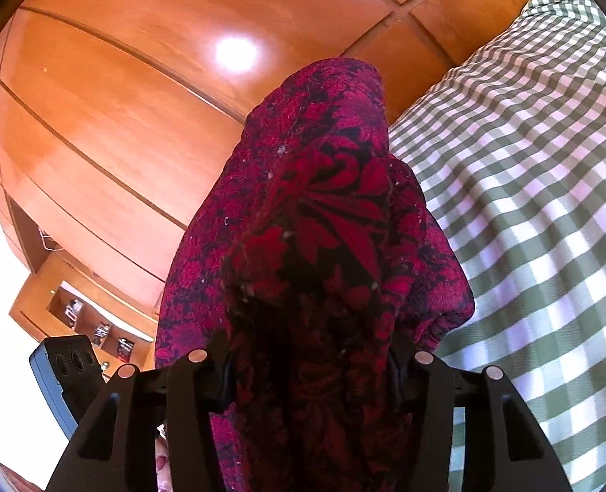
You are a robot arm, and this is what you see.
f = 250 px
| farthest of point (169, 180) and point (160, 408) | point (169, 180) |
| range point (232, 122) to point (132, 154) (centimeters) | 28.9 |
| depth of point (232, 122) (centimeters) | 51.3 |
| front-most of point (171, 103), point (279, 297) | point (279, 297) |
